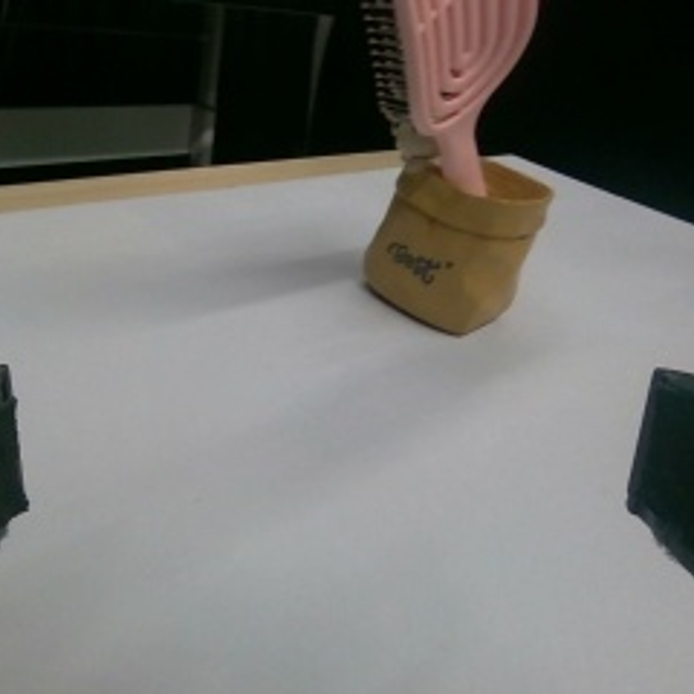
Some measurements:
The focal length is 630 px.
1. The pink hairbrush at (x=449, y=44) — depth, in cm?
25.2 cm
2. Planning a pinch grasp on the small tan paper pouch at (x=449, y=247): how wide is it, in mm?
75 mm
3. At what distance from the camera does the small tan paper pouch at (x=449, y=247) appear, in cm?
31.5 cm
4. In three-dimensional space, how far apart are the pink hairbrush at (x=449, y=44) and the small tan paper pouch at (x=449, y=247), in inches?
3.8 in
